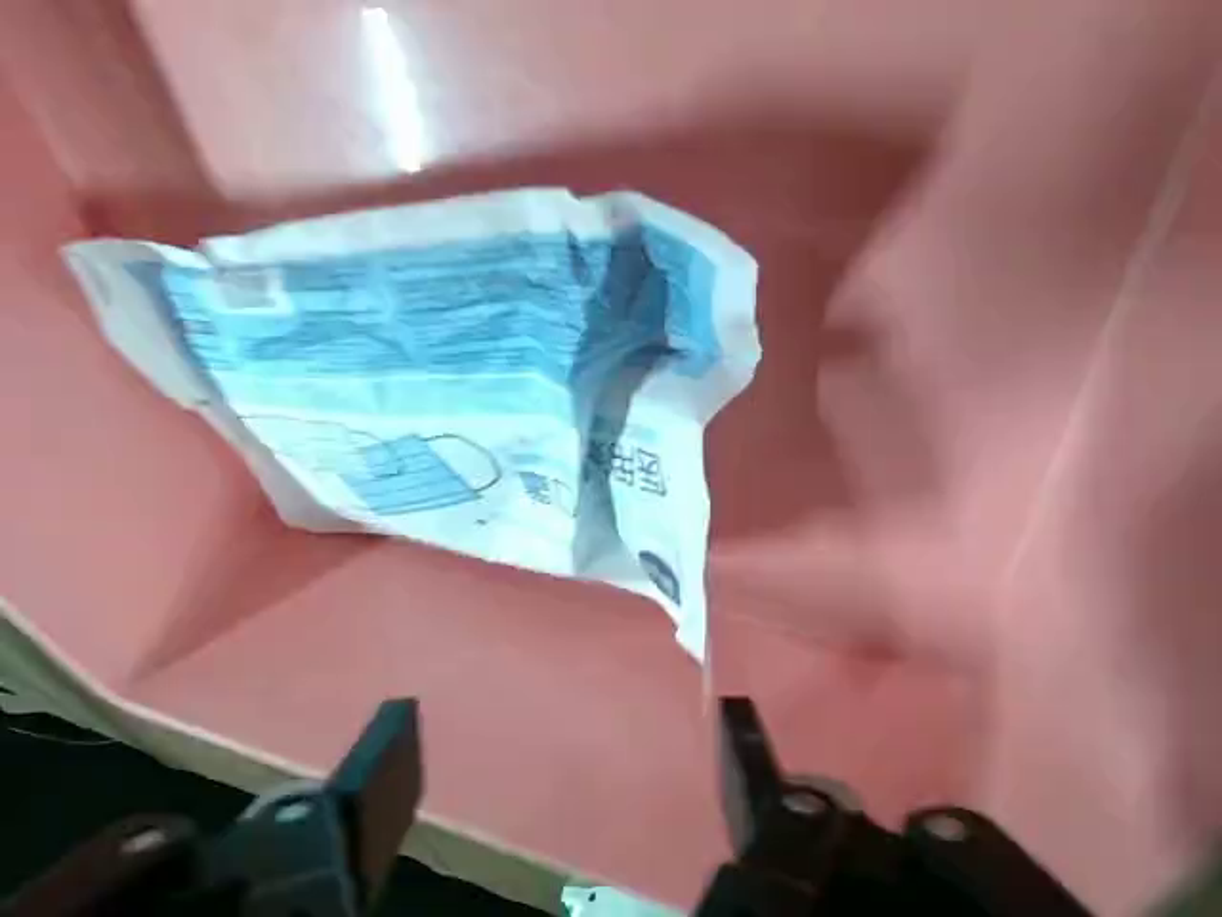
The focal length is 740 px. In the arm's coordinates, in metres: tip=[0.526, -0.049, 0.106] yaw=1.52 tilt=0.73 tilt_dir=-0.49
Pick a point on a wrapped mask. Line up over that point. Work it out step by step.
Wrapped mask: pixel (457, 402)
Where the gripper would land: (658, 529)
Error right in the picture: about -0.064 m
Error up in the picture: about 0.017 m
Picture right, in the arm's axes = (cos(yaw), sin(yaw)) = (cos(1.52), sin(1.52)) = (0.051, 0.999)
Picture up, in the arm's axes = (-sin(yaw), cos(yaw)) = (-0.999, 0.051)
Move = error right * picture right + error up * picture up = -0.064 * (0.051, 0.999) + 0.017 * (-0.999, 0.051) = (-0.020, -0.063) m
New position = tip + move = (0.526, -0.049) + (-0.020, -0.063) = (0.506, -0.112) m
Distance to move = sqrt((-0.020)^2 + (-0.063)^2) = 0.066 m
Lined up already (within 0.02 m)? 0.066 >= 0.02, so no
